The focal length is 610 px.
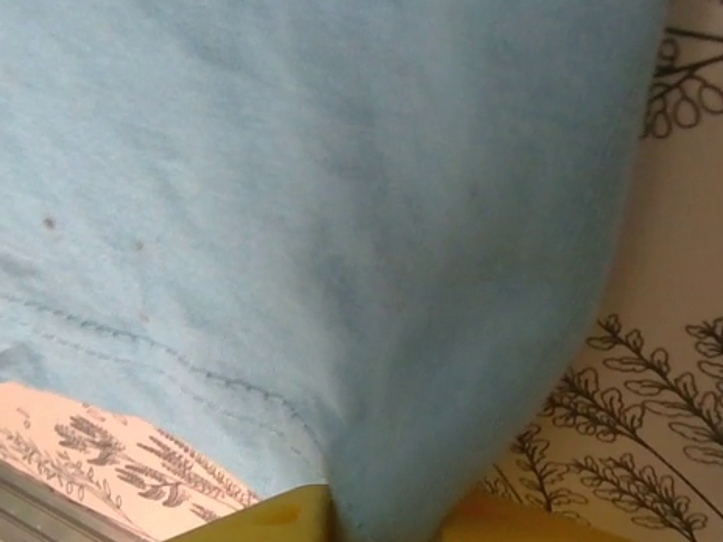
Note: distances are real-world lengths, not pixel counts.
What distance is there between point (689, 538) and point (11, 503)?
0.246 meters

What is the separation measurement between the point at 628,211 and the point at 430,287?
0.024m

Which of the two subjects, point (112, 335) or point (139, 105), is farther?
point (112, 335)

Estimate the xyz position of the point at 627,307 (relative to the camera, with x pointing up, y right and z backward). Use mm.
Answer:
(-4, 29, -66)

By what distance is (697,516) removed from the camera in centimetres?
7.6

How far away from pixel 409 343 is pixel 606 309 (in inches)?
0.96

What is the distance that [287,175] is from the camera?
7.4 cm

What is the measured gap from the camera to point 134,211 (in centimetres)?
9.1

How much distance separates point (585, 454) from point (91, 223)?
8.1 centimetres

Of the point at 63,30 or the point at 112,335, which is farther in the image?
the point at 112,335

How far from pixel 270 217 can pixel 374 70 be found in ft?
0.083

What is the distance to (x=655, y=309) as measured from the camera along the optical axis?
0.064m

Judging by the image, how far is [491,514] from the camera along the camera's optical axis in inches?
3.03

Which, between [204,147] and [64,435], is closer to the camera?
[204,147]

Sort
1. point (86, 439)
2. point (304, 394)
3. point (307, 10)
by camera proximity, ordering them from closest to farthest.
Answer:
point (307, 10) → point (304, 394) → point (86, 439)

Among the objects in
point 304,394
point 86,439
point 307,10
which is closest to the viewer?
point 307,10

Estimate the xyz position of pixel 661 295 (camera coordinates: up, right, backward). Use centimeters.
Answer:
(-0.3, 3.2, -6.3)

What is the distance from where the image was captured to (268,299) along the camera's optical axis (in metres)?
0.087

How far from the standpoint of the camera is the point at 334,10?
6.1 cm

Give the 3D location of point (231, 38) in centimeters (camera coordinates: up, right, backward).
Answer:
(2.6, -1.5, -6.8)

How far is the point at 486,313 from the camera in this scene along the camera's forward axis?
0.070 meters

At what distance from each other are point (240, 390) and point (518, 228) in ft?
0.190

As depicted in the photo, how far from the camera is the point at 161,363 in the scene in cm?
10.8
